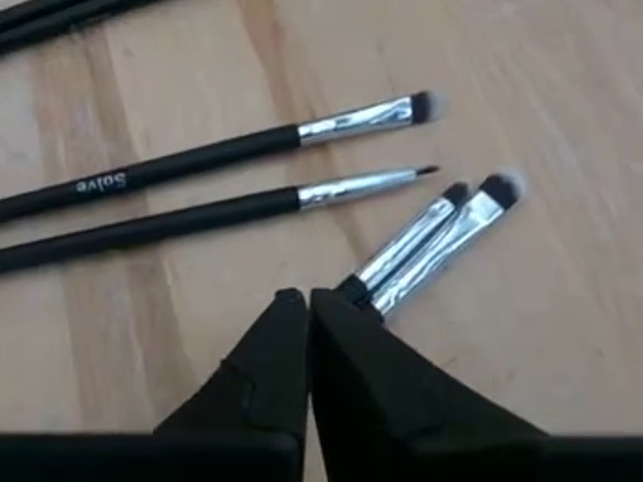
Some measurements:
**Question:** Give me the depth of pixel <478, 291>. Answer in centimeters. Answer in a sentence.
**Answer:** Pixel <478, 291> is at a depth of 13.9 centimeters.

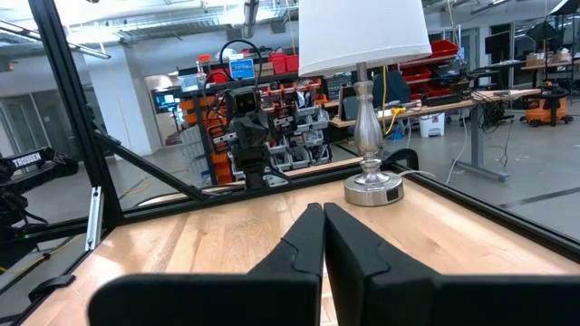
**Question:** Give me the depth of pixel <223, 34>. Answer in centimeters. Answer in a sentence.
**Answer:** Pixel <223, 34> is at a depth of 486.6 centimeters.

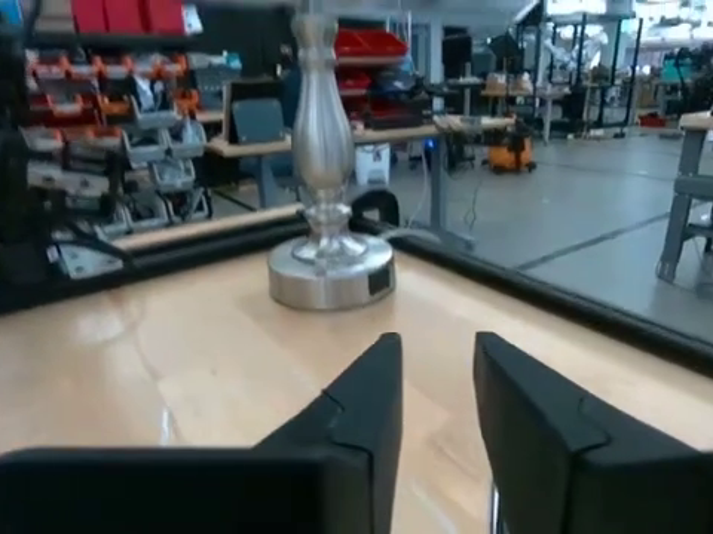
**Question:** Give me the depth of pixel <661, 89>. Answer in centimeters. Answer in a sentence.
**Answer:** Pixel <661, 89> is at a depth of 493.2 centimeters.

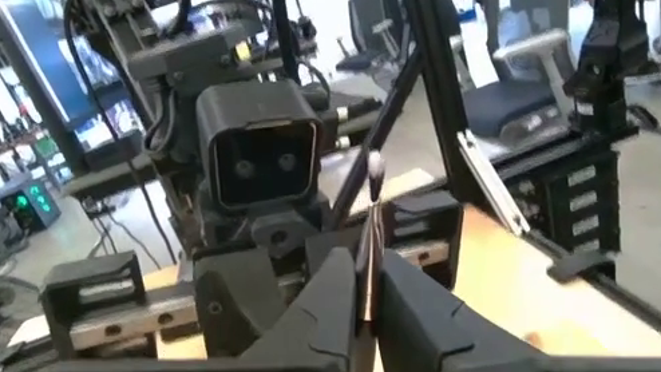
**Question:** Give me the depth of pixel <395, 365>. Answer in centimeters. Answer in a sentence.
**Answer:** Pixel <395, 365> is at a depth of 8.1 centimeters.

